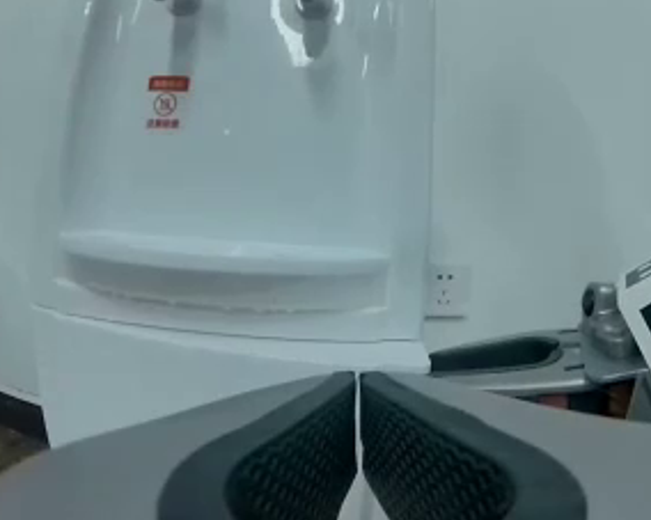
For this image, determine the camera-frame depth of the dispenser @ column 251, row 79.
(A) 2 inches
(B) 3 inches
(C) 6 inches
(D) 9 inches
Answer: D
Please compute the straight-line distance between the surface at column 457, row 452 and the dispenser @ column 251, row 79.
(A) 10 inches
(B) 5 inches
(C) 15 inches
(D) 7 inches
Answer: A
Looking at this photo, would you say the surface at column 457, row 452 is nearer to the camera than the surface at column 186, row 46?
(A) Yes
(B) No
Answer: A
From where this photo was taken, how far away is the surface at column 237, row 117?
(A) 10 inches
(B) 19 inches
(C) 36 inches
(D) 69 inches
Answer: A
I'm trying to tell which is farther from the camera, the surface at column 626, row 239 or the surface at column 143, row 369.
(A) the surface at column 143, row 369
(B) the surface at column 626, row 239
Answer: B
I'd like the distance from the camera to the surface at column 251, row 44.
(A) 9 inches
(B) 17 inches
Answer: A
